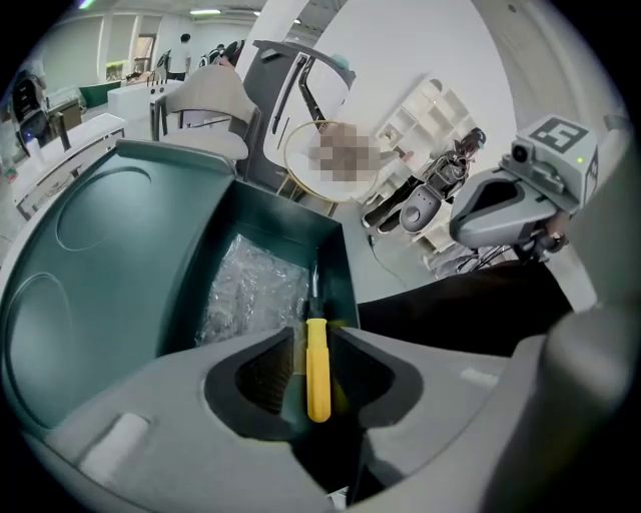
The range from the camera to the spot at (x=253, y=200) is 0.16 meters.
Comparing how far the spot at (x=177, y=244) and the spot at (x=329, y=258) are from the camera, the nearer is the spot at (x=177, y=244).
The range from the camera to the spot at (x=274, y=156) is 1.00 meters.
